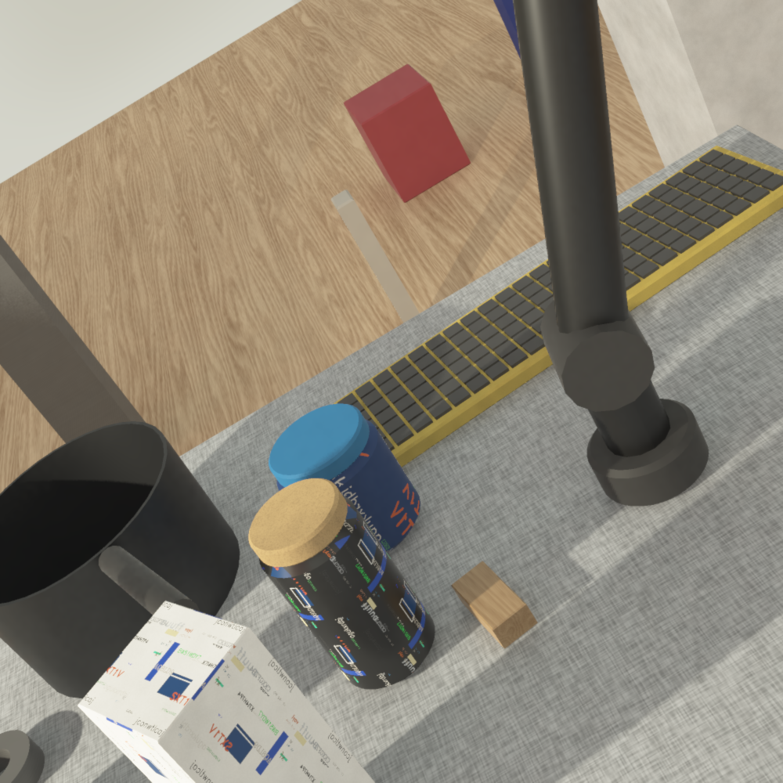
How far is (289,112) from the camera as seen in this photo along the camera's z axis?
4099 mm

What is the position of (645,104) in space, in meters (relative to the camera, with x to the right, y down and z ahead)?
(0.377, -0.426, 1.798)

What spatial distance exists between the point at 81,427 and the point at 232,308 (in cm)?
64.0

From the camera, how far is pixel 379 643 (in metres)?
0.778

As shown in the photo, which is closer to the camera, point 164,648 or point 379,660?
point 164,648

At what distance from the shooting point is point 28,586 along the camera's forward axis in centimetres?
104.2

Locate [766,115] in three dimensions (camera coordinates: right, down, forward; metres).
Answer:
(0.488, -0.359, 1.579)

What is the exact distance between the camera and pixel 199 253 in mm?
3504

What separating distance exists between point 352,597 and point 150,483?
36.4 centimetres

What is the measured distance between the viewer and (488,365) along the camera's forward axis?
1.012 m

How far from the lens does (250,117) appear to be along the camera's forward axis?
13.997ft

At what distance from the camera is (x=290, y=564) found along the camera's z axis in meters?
0.740

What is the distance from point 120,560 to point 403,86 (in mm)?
2365

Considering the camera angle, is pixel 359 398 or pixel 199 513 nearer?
pixel 199 513

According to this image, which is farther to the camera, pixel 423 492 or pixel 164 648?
pixel 423 492

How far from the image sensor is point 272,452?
2.981 feet

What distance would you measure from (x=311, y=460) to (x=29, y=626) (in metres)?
0.245

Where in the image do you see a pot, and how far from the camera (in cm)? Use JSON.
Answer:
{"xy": [81, 522], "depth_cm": 107.7}
